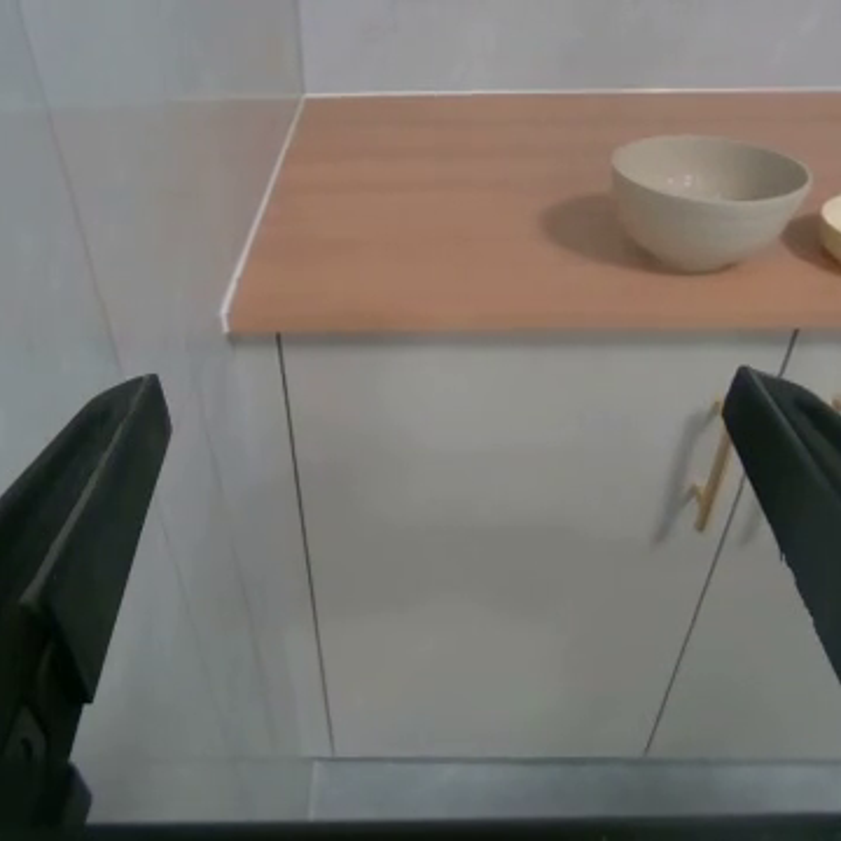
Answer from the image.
- width (the bowl seen at (x=720, y=218)) (mm): 124
- farther one between the bowl seen at (x=720, y=218) and the gold cylindrical bar handle seen at (x=706, y=491): gold cylindrical bar handle
